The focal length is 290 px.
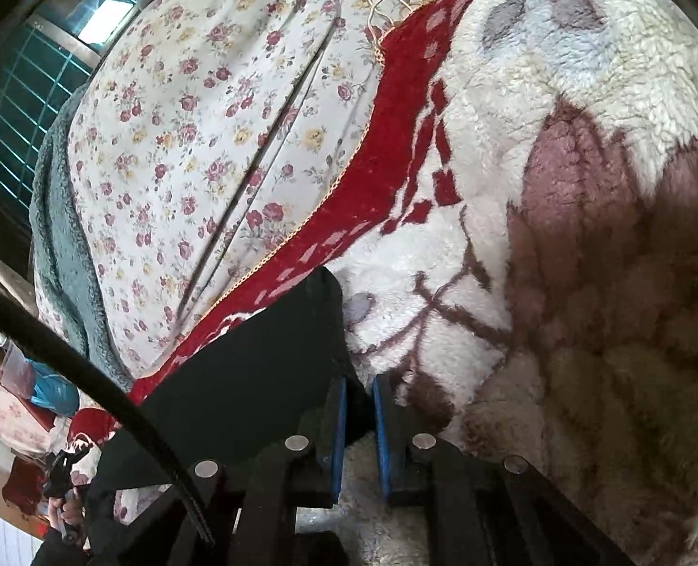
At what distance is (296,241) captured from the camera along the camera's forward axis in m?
0.31

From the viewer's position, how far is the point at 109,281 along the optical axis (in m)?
0.43

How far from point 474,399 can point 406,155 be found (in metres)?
0.19

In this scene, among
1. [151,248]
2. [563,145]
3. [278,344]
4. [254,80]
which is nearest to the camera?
[563,145]

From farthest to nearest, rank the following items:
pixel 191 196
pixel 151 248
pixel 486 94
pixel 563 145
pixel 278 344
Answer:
pixel 151 248
pixel 191 196
pixel 278 344
pixel 486 94
pixel 563 145

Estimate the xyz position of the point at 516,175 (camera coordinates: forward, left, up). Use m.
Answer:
(0.094, -0.063, 0.043)

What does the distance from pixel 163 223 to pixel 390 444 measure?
0.44m

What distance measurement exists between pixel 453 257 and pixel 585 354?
86 mm

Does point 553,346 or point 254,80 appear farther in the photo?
point 254,80

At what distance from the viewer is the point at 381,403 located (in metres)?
0.09

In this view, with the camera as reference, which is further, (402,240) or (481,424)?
(402,240)

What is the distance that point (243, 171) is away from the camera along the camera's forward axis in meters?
0.32

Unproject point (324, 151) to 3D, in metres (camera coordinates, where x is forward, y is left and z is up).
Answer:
(0.297, 0.027, 0.144)

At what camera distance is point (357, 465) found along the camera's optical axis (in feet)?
0.30

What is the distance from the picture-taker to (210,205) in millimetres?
340

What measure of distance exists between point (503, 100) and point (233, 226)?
322 mm

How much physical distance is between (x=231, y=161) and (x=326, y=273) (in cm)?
23.5

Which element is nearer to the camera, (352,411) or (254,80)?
(352,411)

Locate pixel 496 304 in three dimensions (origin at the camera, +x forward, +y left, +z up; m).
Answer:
(0.109, -0.060, -0.008)

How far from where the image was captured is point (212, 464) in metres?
0.06

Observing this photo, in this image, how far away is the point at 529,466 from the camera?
0.06 m

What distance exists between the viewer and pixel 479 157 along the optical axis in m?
0.12

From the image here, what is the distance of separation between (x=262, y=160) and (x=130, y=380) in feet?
1.80
